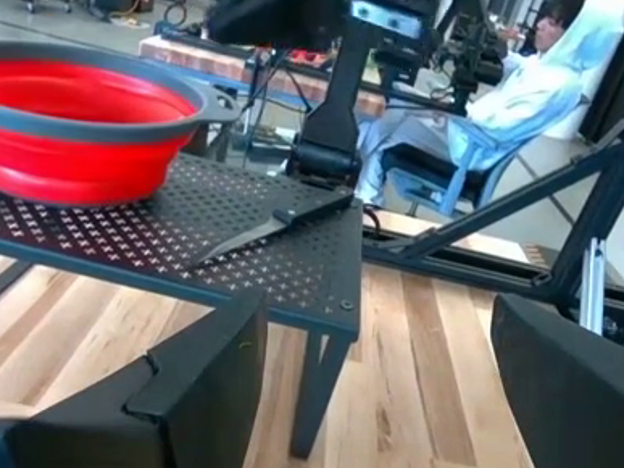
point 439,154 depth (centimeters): 217.9
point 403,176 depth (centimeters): 226.5
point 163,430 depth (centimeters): 5.9
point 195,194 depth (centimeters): 44.8
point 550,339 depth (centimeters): 8.1
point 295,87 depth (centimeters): 162.1
